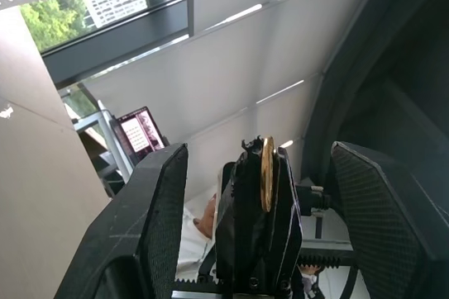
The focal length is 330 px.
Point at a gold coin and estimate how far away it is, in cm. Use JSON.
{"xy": [266, 167], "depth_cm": 11.4}
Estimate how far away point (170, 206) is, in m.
0.08
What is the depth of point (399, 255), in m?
0.07
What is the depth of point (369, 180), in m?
0.08
